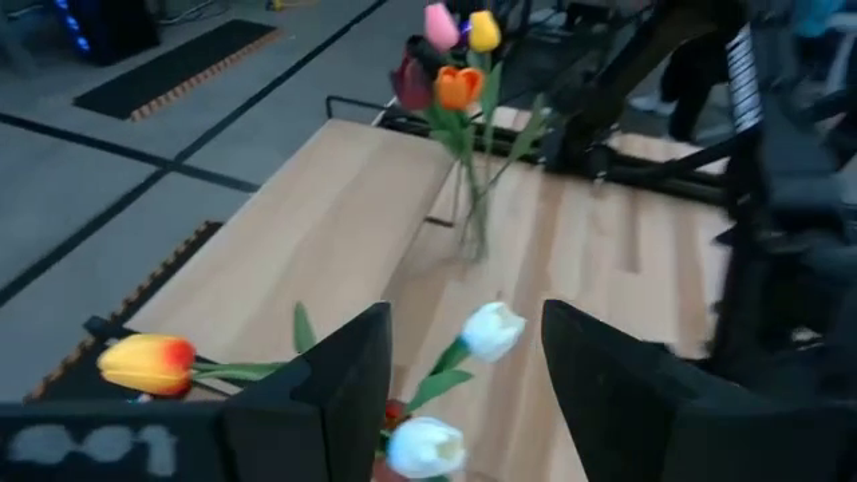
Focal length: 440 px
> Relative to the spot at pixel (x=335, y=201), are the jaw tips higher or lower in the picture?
In the picture, the jaw tips appear lower than the spot at pixel (x=335, y=201).
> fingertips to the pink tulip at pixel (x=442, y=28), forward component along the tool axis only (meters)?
0.391 meters forward.
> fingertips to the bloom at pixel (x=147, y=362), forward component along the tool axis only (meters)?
0.101 meters forward.
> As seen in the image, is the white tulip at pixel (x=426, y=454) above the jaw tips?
No.
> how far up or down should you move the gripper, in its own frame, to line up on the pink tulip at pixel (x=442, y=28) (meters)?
You'd move 0.112 meters up.
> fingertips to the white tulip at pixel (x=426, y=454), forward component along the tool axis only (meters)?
0.075 meters forward.
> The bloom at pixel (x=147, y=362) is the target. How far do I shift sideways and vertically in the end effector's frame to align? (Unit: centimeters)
You'd move 16.5 centimeters to the left and 8.4 centimeters down.
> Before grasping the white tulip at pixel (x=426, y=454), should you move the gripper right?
no
